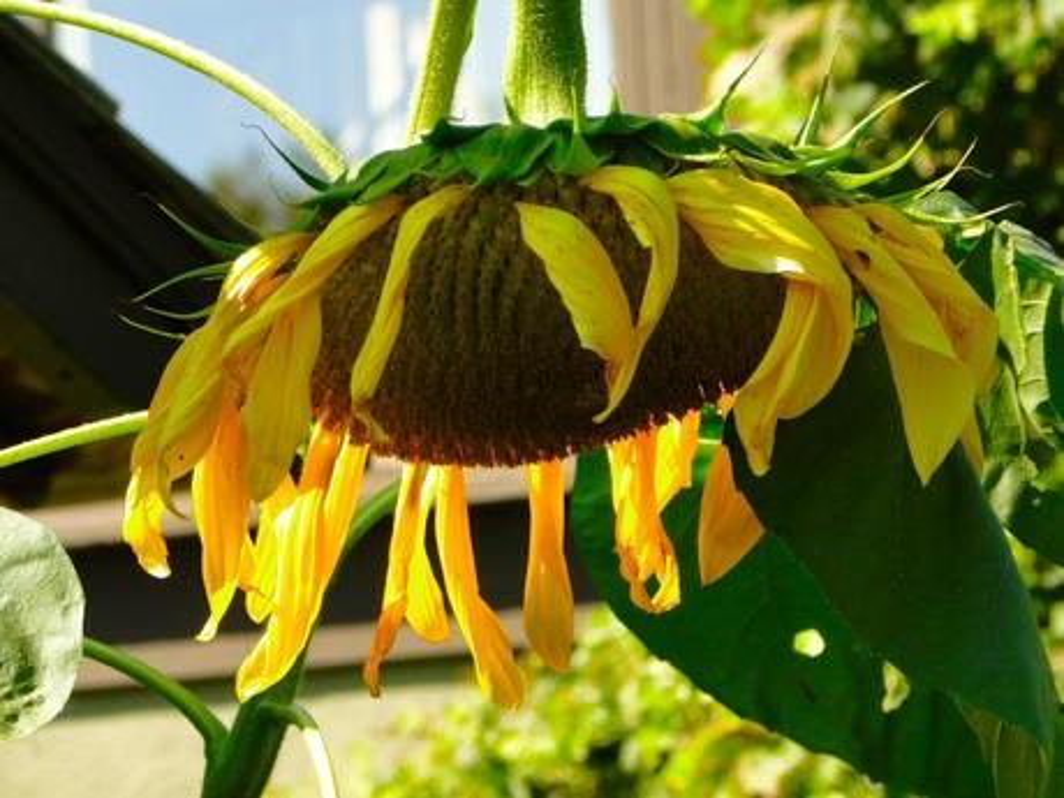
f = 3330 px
- please estimate depth for the brown seed disc
Round it.
- 91cm
- Estimate how far from the lens the sunflower is. Round it.
- 92cm
- camera to the curved stem at <160, 690> distance pls
Round it.
- 103cm
- How far is the sunflower at <526, 375> to the curved stem at <160, 690>? Round it.
- 18cm
- Say which is nearer to the lens: the sunlit petal at <549, 567> or the wilted yellow petal at <806, 304>.
- The wilted yellow petal
- Please report the distance between the lens and the spot at pixel <690, 653>. Round it.
- 106cm
- is the camera less than 40cm away from the spot at pixel <900, 567>
(Y/N)
- N
- hey which is further back, the spot at pixel <452, 276> or the spot at pixel <745, 646>
- The spot at pixel <745, 646>
